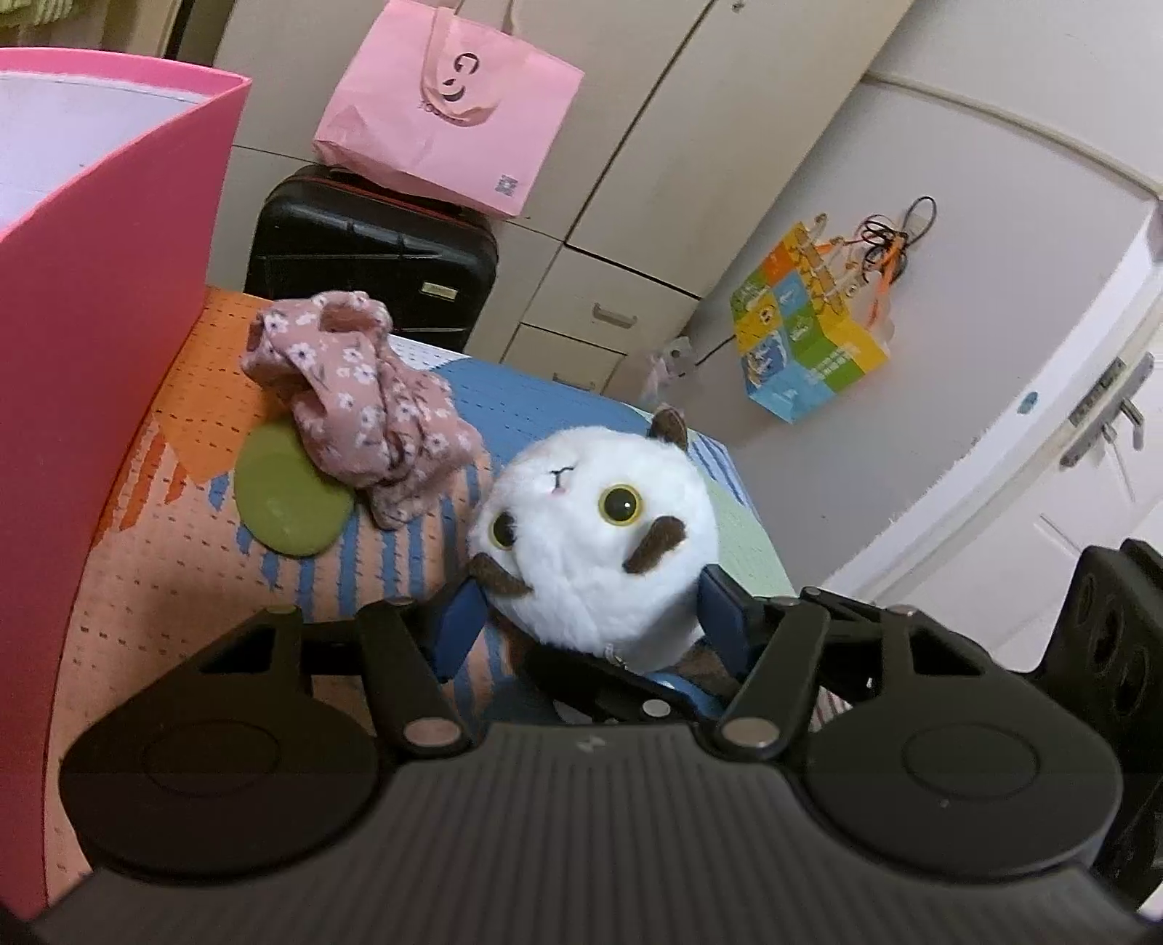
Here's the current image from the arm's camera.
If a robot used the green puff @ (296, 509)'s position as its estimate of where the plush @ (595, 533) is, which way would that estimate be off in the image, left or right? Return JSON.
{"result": "left"}
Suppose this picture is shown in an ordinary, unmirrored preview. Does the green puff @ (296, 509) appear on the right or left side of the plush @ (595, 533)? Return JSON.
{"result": "left"}
